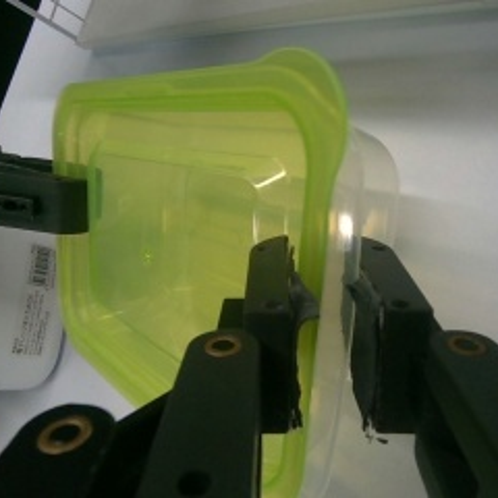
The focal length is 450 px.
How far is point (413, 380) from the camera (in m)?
0.08
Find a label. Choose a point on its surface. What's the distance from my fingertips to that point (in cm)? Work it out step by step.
Where the fingertips would meet: at (314, 283), depth ≈ 11.2 cm
Label: at (28, 345), depth ≈ 26.5 cm
Ahead = object depth - fingertip depth = 26.5 - 11.2 = 15.3 cm
Right of the fingertips ≈ -15.7 cm
Down from the fingertips ≈ 4.8 cm
Total distance = √(ahead² + right² + down²) = √(15.3² + (-15.7)² + 4.8²) = 22.4 cm
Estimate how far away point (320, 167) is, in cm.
8.6
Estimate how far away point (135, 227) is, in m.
0.19
